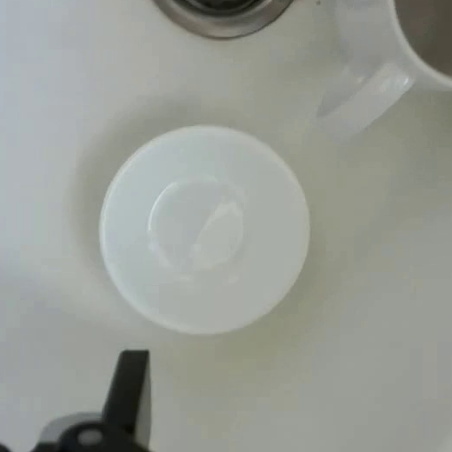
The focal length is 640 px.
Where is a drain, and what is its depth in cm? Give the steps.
Position in the image: (222, 9)
Endpoints: (160, 9), (285, 9)
Span in the image = 285 - 160 = 125 px
Physical span ≈ 8.0 cm
Depth = focal length · physical span / span in the image = 640 · 8.0 / 125 = 41.0 cm
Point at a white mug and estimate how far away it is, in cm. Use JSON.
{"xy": [446, 35], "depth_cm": 41.6}
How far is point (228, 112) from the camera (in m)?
0.426
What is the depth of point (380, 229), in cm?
45.9
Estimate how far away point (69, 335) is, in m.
0.451
